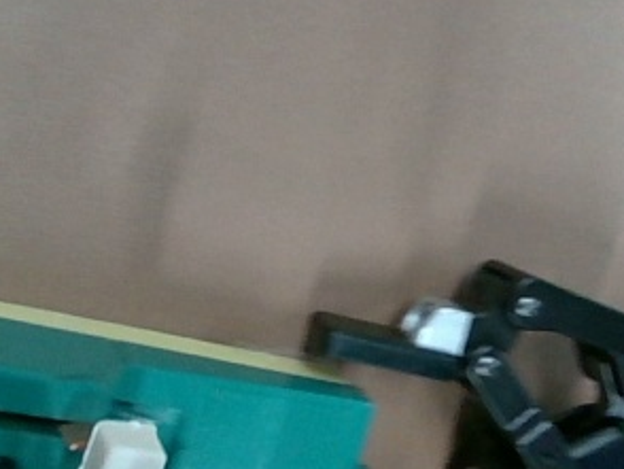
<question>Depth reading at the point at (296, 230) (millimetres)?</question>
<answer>226 millimeters</answer>
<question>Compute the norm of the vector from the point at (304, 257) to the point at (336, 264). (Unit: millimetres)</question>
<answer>10 millimeters</answer>
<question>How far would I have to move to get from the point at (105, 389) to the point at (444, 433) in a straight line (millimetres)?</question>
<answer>132 millimeters</answer>
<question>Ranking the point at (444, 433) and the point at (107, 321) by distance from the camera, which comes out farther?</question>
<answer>the point at (444, 433)</answer>
